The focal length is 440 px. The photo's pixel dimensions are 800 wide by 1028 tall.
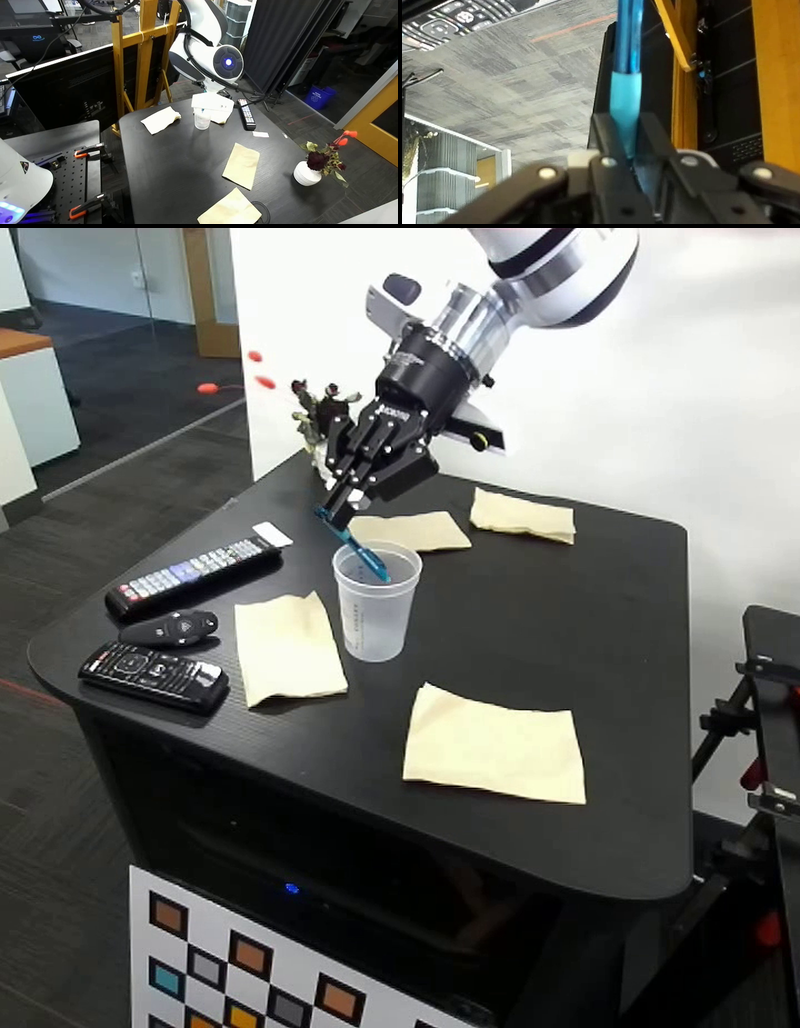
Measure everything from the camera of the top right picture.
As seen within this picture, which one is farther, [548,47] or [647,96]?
[548,47]

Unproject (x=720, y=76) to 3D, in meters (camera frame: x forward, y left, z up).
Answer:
(1.077, -0.275, 0.085)

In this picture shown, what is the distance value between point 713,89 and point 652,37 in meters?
0.370

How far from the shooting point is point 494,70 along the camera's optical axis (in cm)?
248.0

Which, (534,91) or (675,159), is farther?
(534,91)

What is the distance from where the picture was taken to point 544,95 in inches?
114.23

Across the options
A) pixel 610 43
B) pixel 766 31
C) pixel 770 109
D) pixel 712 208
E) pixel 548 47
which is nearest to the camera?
pixel 712 208

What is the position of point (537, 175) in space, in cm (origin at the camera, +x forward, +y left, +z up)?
(11.7, 1.7, -1.7)

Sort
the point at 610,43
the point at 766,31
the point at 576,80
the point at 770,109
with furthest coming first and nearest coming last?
the point at 576,80 > the point at 610,43 > the point at 766,31 > the point at 770,109

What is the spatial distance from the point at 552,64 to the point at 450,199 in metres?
1.687

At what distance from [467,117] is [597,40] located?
1.347 meters

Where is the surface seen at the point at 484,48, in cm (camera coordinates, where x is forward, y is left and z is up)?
(222.9, 60.7, 33.1)

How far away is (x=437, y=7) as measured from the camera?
13.28 inches

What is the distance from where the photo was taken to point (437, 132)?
11.218 feet

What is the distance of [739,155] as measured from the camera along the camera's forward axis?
3.090 ft

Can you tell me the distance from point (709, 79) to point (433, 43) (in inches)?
31.68

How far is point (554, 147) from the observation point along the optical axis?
13.319ft

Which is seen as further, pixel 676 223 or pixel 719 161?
pixel 719 161

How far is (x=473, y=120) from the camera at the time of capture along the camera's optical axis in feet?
10.490

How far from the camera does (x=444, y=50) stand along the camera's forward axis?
219.3cm

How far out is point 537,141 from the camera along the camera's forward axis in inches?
151.96

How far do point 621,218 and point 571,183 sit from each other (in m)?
0.031

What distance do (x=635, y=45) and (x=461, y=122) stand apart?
10.665ft
